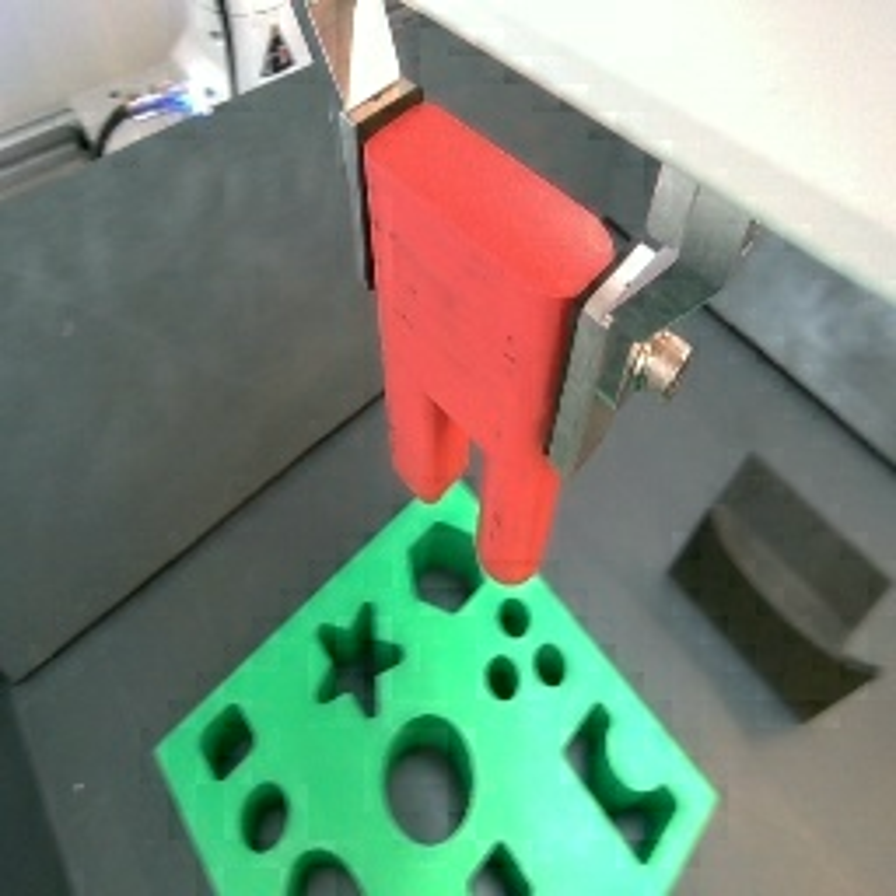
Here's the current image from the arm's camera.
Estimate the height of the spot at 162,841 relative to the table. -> 0.0 centimeters
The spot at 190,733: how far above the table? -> 5.1 centimeters
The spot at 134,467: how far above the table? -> 5.1 centimeters
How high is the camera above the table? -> 39.3 centimeters
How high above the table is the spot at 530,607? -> 5.0 centimeters
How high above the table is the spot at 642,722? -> 5.0 centimeters
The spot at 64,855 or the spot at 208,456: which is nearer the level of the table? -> The spot at 64,855
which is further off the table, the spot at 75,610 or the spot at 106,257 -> The spot at 106,257
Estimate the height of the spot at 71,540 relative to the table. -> 4.2 centimeters
